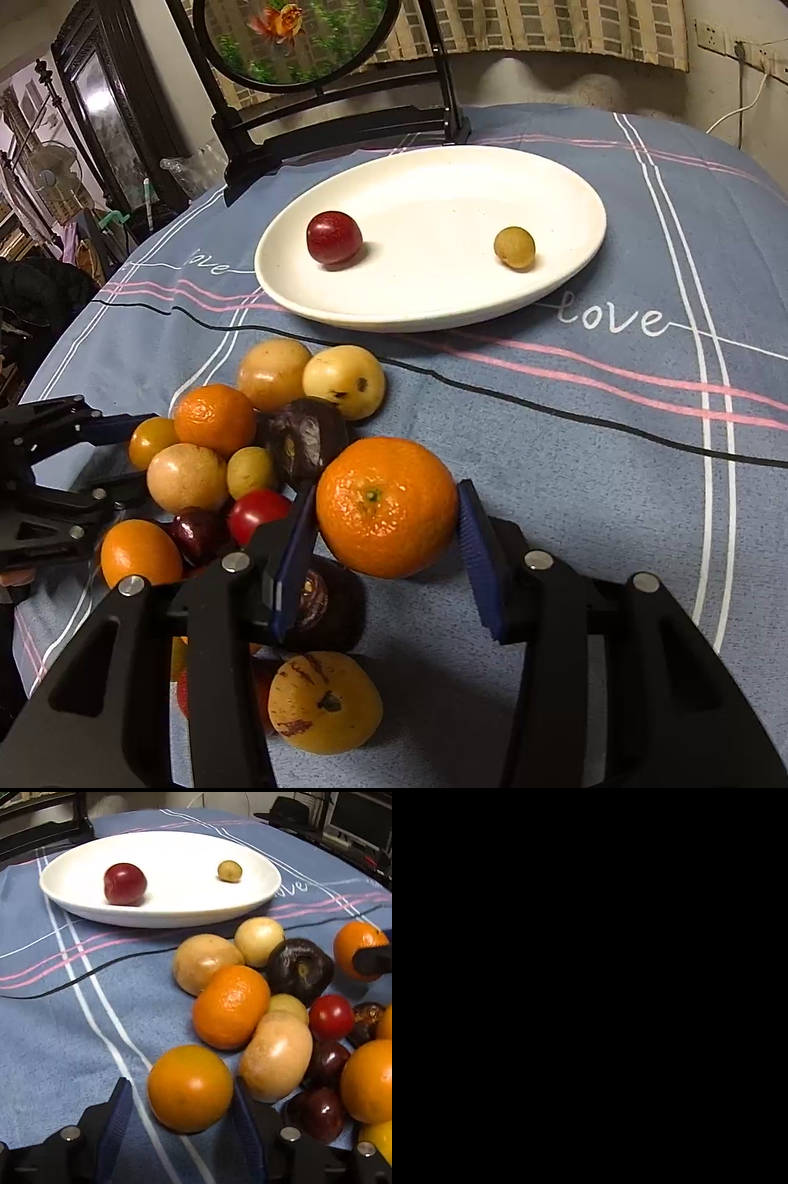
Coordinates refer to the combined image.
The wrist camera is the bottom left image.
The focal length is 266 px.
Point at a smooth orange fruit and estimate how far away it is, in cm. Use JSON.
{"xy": [189, 1088], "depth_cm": 10.0}
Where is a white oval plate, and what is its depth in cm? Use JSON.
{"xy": [171, 910], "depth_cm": 17.0}
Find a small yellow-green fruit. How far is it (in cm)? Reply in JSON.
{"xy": [229, 871], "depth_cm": 25.7}
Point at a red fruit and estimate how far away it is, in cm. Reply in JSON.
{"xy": [124, 884], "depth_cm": 19.9}
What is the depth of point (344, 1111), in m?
0.099
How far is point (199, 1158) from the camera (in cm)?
10.6
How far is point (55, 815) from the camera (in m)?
0.721
